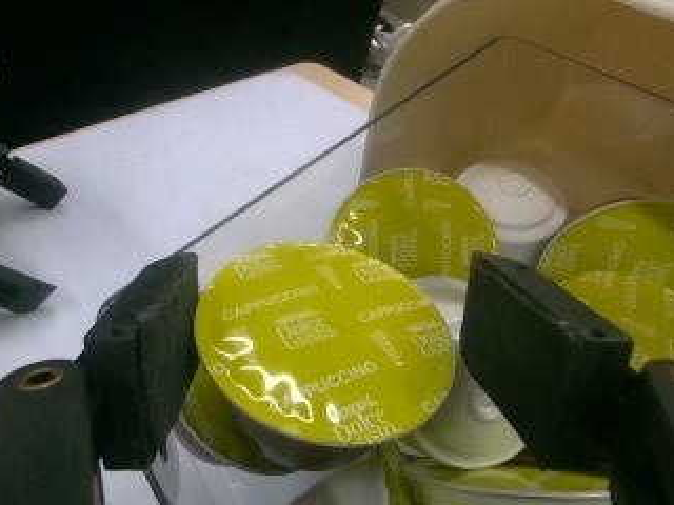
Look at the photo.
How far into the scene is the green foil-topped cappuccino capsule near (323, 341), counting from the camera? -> Roughly 0.084 m.
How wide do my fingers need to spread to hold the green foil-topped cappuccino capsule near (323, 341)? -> I'd put it at 0.048 m.
